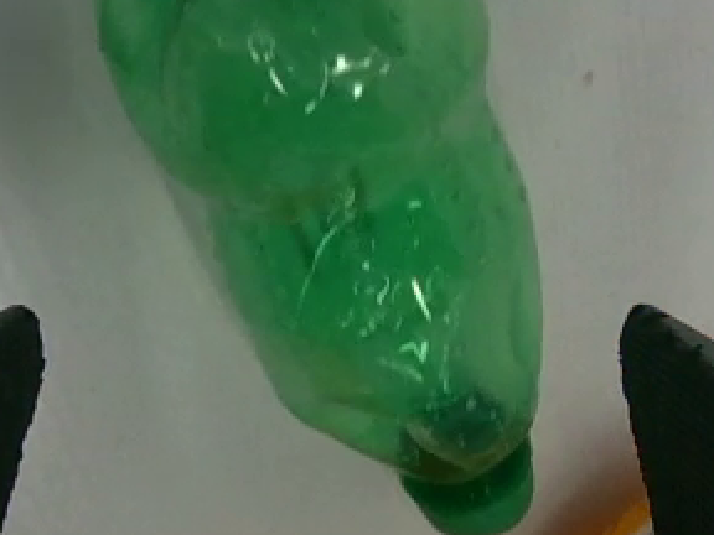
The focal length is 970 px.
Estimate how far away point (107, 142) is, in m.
0.194
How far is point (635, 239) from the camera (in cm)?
23.9
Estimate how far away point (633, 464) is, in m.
0.268
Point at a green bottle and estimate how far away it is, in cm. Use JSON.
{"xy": [296, 43], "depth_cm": 14.4}
